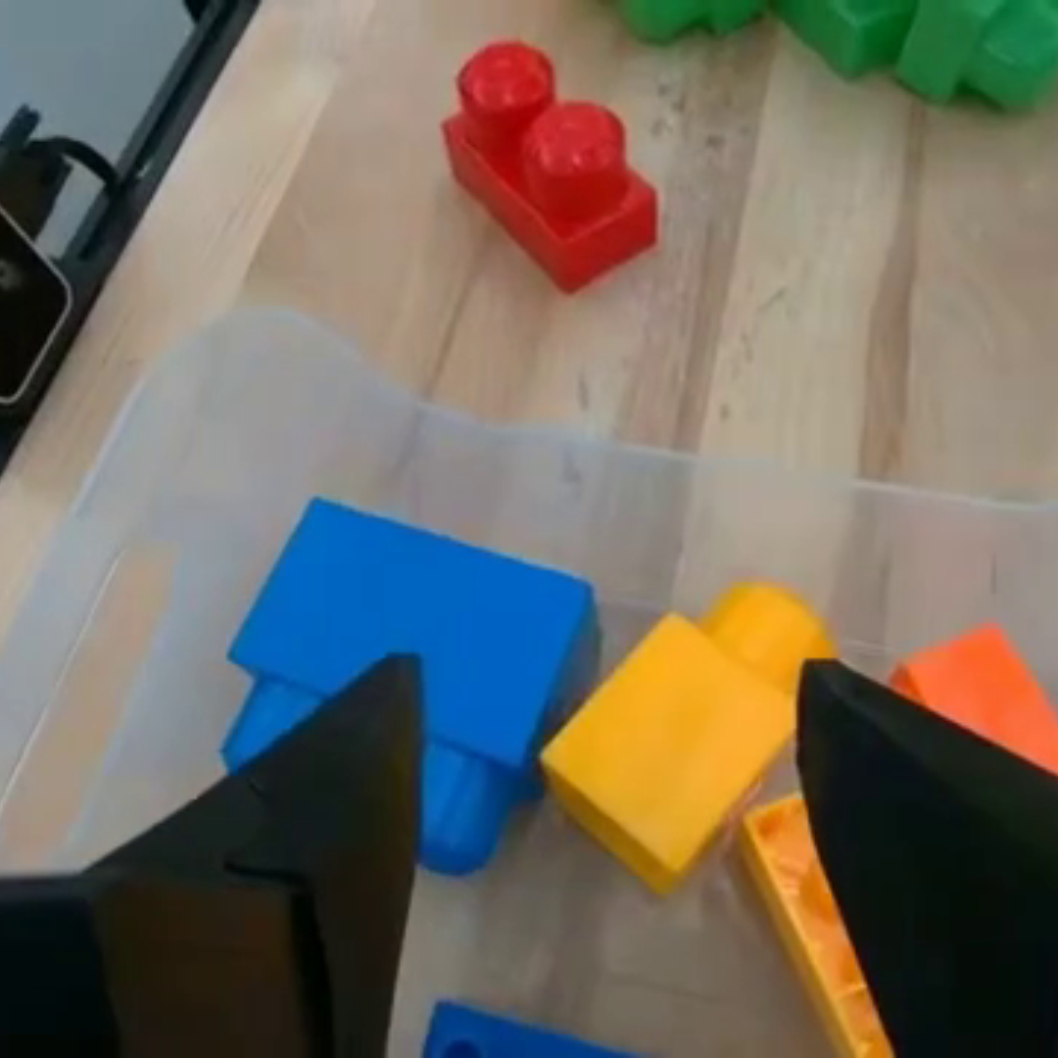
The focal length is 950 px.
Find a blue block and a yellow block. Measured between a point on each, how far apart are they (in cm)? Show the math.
Blue block: pixel (380, 589), depth ~ 18.7 cm
Yellow block: pixel (674, 739), depth ~ 16.8 cm
Difference in the image plane ~ 6.0 cm
Depth difference = 18.7 - 16.8 = 1.9 cm
Straight-line distance = sqrt(difference in the image plane**2 + depth difference**2) = sqrt(6.0**2 + 1.9**2) = 6.3 cm
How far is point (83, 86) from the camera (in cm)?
162.9
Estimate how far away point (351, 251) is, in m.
0.28
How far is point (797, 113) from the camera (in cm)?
28.1
